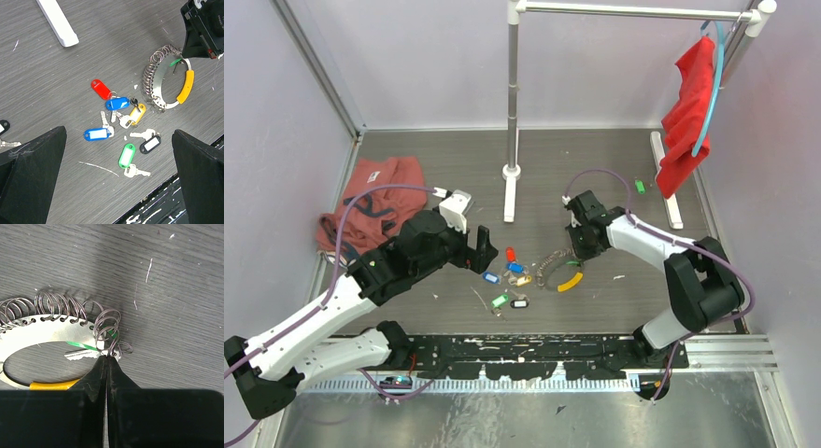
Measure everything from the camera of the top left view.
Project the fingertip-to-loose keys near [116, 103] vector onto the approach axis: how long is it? 0.158 m
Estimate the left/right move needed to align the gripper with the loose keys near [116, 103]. left 0.007 m
